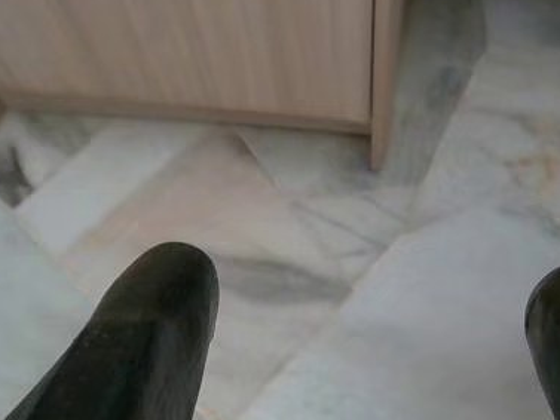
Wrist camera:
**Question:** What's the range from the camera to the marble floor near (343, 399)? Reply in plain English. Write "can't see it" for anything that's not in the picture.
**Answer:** 64.9 cm from the camera.

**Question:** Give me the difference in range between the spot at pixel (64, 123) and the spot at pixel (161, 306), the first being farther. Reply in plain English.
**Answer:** By about 85.4 cm.

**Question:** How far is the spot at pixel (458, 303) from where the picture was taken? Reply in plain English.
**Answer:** About 70.1 cm from the camera.

